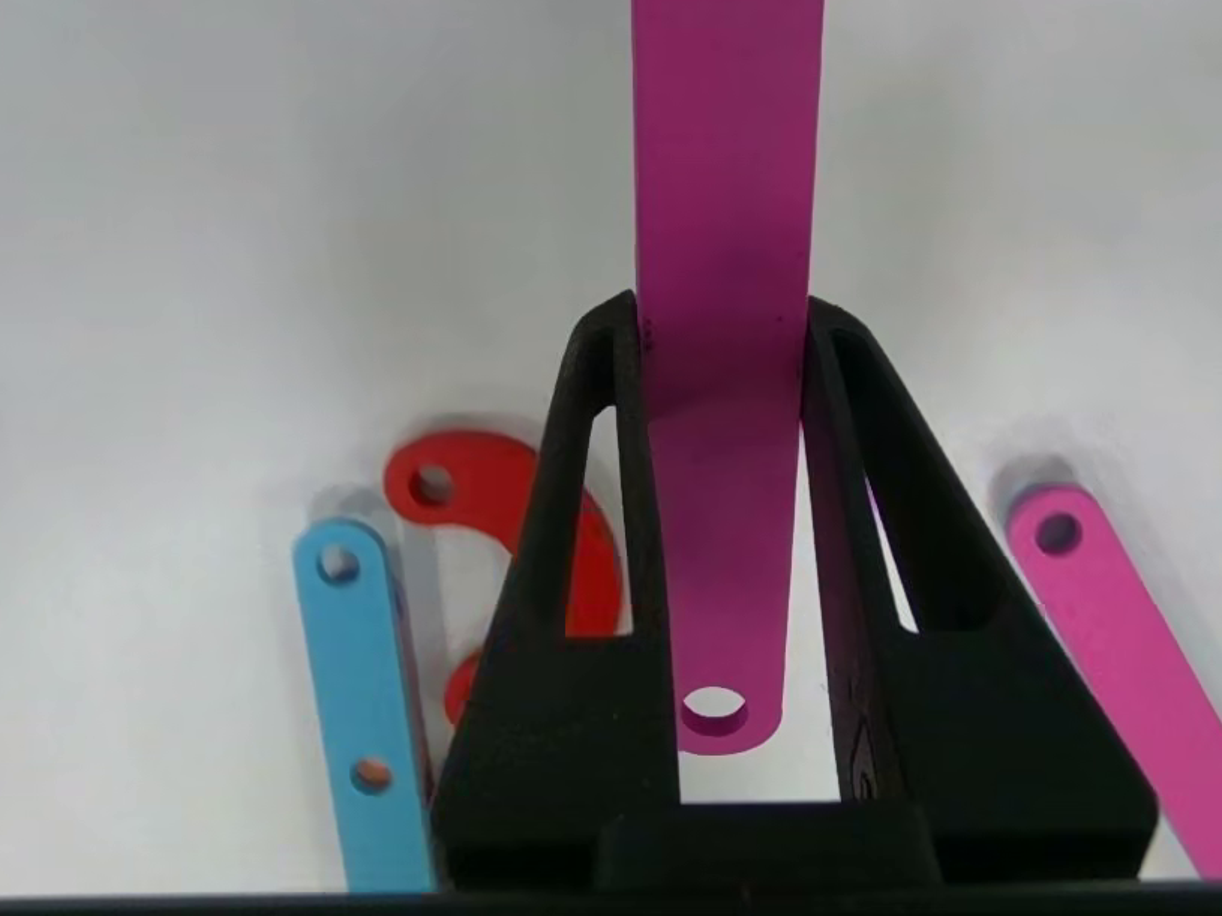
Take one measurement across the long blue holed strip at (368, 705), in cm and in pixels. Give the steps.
Actual span ≈ 2.2 cm
Endpoints: (318, 714), (416, 698)
Apparent span = √((416 − 318)² + (714 − 698)²) = 99 px
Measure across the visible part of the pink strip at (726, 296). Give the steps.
Actual span ≈ 2.1 cm
Endpoints: (637, 296), (805, 296)
Apparent span = 805 − 637 = 168 px
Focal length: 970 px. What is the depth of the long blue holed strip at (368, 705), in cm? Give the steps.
Depth = focal length × actual span ÷ apparent span = 970 × 2.2 ÷ 99 = 21.6 cm
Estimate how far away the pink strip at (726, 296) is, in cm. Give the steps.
Depth = focal length × actual span ÷ apparent span = 970 × 2.1 ÷ 168 = 12.1 cm
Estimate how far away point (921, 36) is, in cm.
19.0
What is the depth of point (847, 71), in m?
0.192
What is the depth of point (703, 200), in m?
0.114
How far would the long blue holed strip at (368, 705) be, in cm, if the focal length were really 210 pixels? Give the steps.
Depth = focal length × actual span ÷ apparent span = 210 × 2.2 ÷ 99 = 4.7 cm
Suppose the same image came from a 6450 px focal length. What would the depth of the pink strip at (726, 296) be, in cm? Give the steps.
Depth = focal length × actual span ÷ apparent span = 6450 × 2.1 ÷ 168 = 80.6 cm
